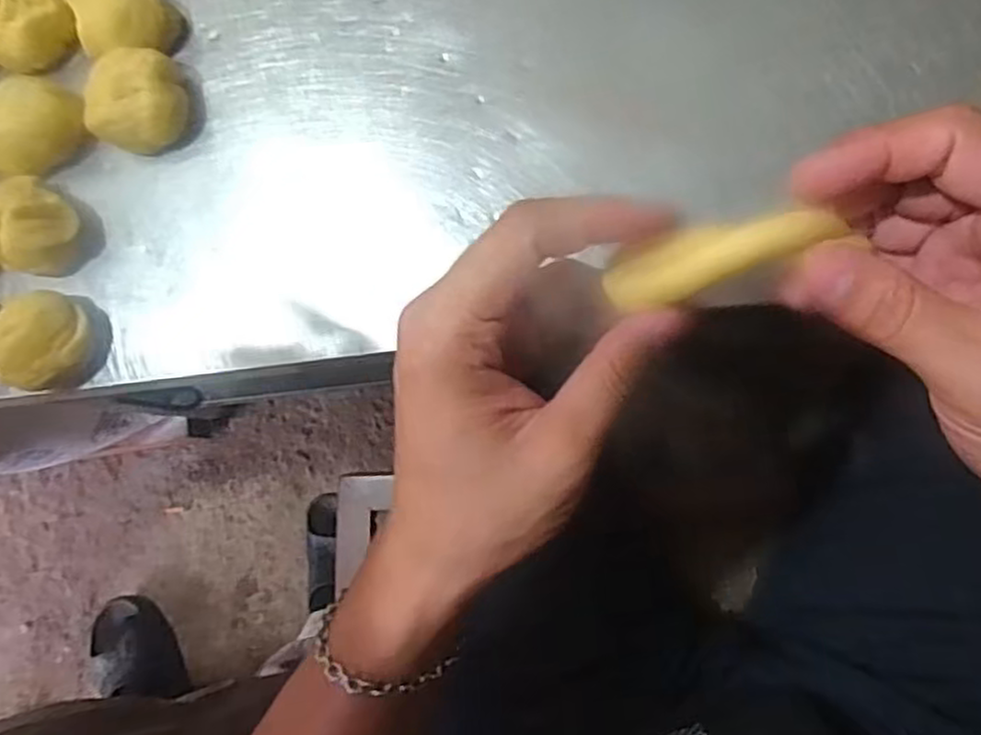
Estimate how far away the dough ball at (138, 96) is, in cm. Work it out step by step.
Opposite edges: (82, 101), (195, 101)
Real size ≈ 5.3 cm
Size in pixels = 195 − 82 = 113 px
Focal length ≈ 730 px
Distance from the camera = focal length × real size ÷ size in pixels = 730 × 5.3 ÷ 113 = 34.2 cm
